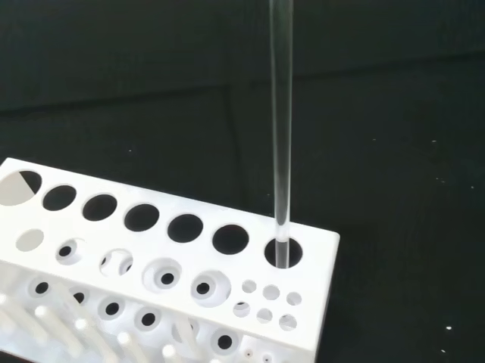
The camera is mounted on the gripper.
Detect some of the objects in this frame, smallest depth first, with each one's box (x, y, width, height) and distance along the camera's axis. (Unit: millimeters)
clear glass rod: [269, 0, 24, 268], 161 mm
white test tube rack: [0, 159, 340, 204], 260 mm

